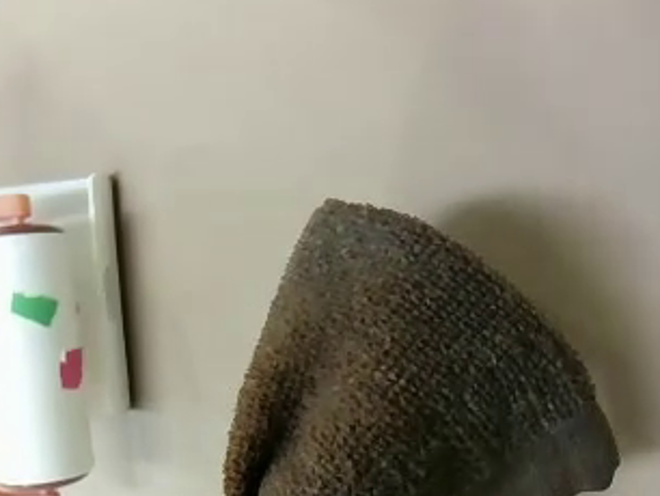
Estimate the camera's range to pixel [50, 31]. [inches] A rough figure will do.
I'd estimate 16 inches.
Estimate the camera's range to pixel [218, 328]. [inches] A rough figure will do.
I'd estimate 11 inches.
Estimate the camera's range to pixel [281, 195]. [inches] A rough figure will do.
I'd estimate 10 inches.
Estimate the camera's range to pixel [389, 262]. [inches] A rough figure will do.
I'd estimate 5 inches.
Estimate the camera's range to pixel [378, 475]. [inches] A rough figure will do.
I'd estimate 5 inches.
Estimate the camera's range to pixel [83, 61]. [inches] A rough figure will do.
I'd estimate 15 inches.
